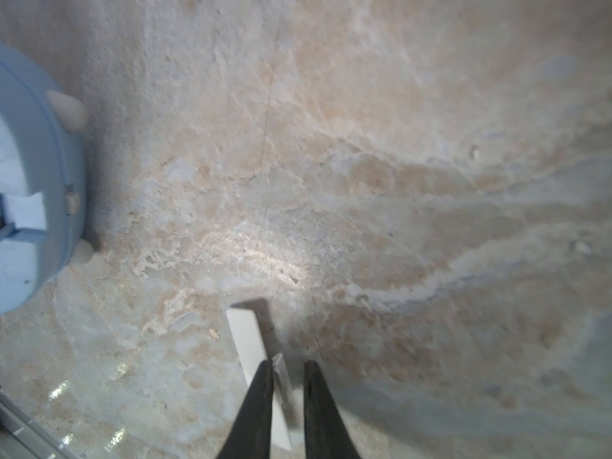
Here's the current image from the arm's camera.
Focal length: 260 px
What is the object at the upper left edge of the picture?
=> A rounded light blue plastic object
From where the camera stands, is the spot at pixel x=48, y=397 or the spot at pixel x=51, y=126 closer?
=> the spot at pixel x=51, y=126
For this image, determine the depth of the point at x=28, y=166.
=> about 7.6 centimetres
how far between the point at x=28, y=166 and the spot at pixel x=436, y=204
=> about 12.4 centimetres
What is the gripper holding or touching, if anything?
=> The gripper's dark tips are at a thin, flat white strip, but it isn't clear whether they are gripping it.
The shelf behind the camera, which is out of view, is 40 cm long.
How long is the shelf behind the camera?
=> 40 cm
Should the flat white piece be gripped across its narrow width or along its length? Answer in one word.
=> Width
